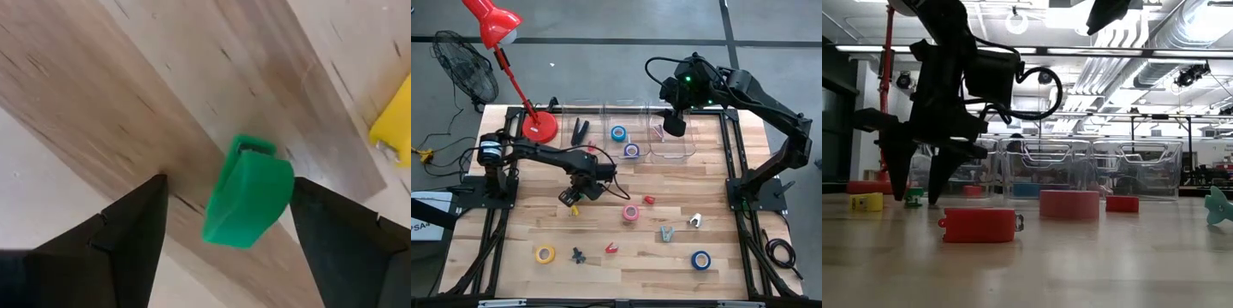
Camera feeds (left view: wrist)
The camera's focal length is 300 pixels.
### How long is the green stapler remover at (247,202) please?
0.037 m

